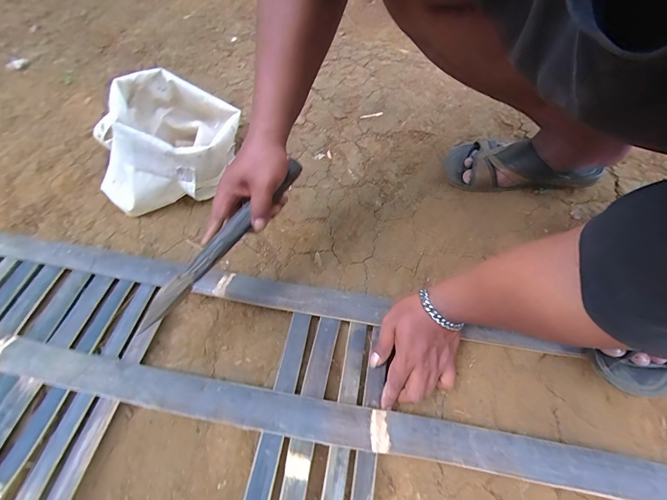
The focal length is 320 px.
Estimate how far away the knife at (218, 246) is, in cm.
40.5
